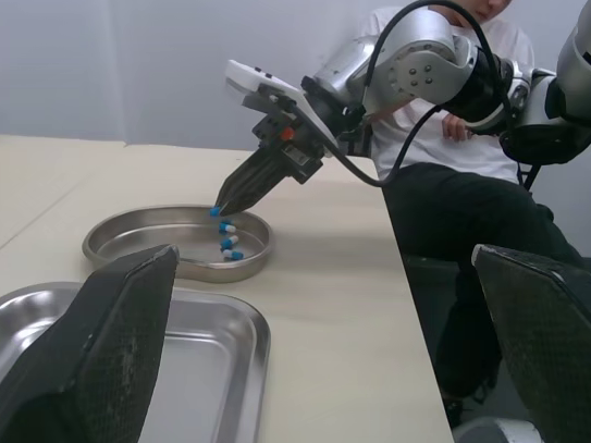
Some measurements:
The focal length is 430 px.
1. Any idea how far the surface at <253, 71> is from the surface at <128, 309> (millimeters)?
278 millimetres.
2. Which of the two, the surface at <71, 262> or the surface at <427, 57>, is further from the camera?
The surface at <71, 262>.
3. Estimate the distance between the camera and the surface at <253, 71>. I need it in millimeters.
318 millimetres.
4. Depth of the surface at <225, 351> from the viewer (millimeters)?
308 millimetres.
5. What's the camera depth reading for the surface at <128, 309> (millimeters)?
70 millimetres.
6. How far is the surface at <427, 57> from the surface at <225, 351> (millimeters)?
269 millimetres.
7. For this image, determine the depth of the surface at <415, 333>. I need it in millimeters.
339 millimetres.
